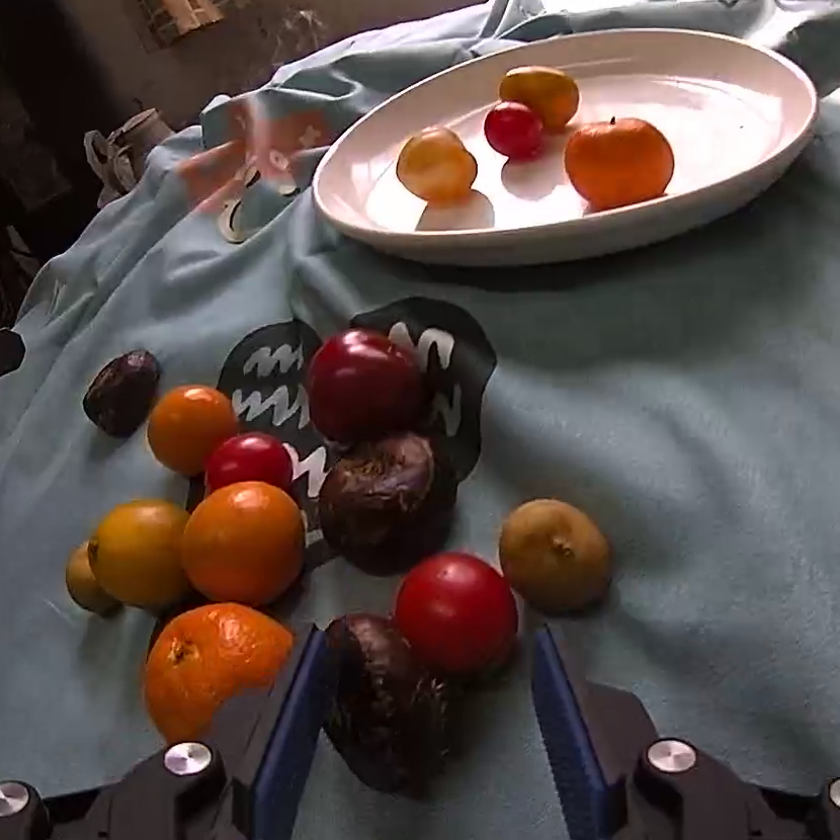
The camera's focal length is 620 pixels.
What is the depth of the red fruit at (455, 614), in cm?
14.7
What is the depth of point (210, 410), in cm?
22.5
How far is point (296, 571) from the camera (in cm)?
18.3
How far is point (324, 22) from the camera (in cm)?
94.2
